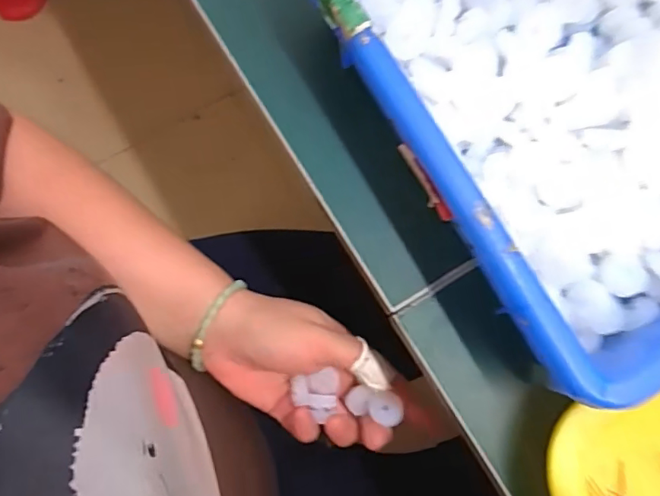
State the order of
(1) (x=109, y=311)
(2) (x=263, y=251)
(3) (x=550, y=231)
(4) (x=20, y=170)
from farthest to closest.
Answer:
(2) (x=263, y=251), (4) (x=20, y=170), (1) (x=109, y=311), (3) (x=550, y=231)

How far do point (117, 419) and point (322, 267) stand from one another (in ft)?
0.903

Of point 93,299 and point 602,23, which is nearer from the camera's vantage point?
point 93,299

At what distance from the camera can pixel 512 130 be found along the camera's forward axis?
9.83 inches

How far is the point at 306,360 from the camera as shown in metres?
0.313

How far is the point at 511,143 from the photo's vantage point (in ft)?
0.817

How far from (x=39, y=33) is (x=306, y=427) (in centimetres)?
115.9

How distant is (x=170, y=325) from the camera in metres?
0.322

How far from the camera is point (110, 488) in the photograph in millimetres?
214

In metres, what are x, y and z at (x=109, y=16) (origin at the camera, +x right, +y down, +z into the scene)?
(-0.468, -0.492, 1.085)

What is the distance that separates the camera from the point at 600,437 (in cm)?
22.5

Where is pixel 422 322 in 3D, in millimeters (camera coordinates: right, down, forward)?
(47, 37, 257)

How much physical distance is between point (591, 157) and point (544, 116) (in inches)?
1.16

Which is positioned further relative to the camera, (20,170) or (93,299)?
(20,170)

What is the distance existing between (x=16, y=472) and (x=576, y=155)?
275 millimetres

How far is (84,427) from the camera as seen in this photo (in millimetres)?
211

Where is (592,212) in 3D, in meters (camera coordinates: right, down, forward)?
(0.120, -0.016, 0.233)

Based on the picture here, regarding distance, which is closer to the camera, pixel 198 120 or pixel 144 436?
pixel 144 436

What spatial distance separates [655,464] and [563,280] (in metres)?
0.097

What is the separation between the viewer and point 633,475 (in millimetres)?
233

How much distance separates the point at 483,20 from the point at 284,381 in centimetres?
24.3

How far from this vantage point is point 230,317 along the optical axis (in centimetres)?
31.3

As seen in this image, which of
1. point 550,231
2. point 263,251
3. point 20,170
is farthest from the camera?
point 263,251
